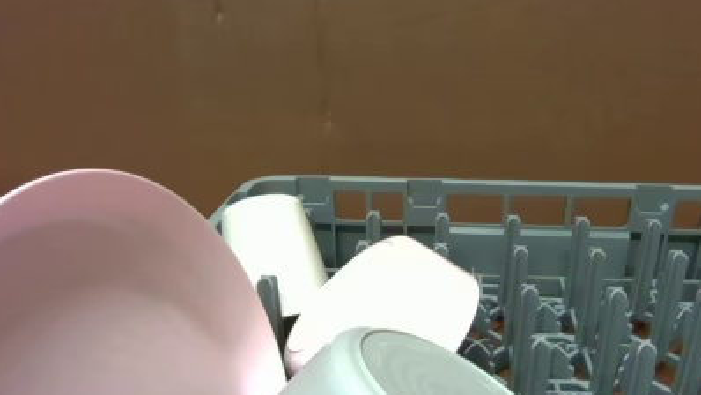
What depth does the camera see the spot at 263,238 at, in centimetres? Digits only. 38.9
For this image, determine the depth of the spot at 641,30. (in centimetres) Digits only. 51.8
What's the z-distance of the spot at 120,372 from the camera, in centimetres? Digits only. 22.2
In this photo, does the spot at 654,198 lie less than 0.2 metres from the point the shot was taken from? No.
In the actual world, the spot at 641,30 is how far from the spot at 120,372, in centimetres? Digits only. 51.6
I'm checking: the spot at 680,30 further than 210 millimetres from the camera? Yes.
